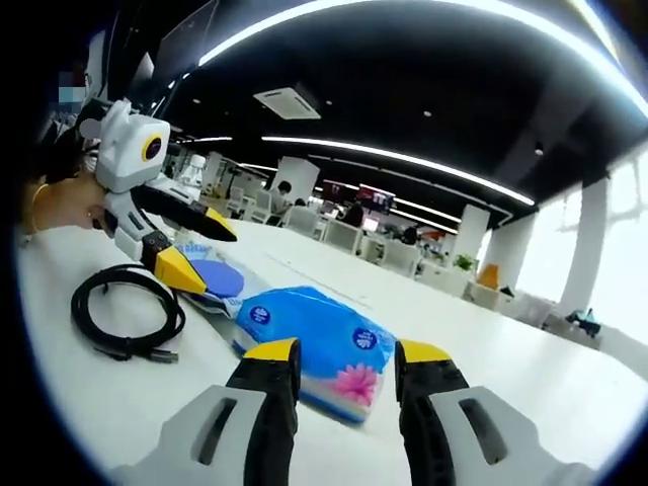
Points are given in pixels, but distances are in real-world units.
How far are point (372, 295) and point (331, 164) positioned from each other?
4.678 m

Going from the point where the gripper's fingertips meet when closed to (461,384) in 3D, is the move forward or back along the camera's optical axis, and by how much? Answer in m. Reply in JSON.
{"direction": "back", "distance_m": 0.069}

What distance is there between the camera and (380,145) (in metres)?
3.740

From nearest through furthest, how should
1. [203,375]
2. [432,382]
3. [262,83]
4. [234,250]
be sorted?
[432,382] → [203,375] → [234,250] → [262,83]

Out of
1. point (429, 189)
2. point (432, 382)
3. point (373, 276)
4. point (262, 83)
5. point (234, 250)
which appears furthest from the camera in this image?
point (429, 189)

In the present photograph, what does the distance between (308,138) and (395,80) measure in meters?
2.427

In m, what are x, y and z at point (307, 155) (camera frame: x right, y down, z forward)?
(-0.805, -2.126, 4.649)

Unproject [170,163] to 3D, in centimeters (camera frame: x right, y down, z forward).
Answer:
(-443.8, -215.5, 392.6)

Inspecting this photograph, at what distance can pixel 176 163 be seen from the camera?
4.008 m

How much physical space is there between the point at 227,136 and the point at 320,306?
19.257 feet

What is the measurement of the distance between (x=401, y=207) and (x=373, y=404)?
16.016 ft

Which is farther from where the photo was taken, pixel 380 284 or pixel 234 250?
pixel 380 284

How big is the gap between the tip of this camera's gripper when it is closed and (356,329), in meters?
0.032

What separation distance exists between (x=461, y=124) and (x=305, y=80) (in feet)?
7.658

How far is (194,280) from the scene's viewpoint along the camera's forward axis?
140 mm

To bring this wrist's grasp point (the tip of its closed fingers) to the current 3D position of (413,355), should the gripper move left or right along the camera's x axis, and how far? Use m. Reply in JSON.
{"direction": "right", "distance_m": 0.020}

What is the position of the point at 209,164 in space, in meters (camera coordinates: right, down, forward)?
(-3.305, -2.045, 4.320)

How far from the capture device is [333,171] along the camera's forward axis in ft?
15.759

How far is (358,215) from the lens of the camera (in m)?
2.921

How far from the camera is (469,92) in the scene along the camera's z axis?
1717mm

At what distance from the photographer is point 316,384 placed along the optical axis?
141 millimetres

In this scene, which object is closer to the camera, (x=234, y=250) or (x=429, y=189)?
(x=234, y=250)

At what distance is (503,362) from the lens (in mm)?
275

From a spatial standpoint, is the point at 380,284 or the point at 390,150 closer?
the point at 380,284

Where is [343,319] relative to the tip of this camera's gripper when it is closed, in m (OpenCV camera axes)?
(-0.010, 0.002, 0.036)

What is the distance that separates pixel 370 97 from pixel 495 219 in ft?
12.788

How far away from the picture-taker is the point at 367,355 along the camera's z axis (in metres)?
0.148
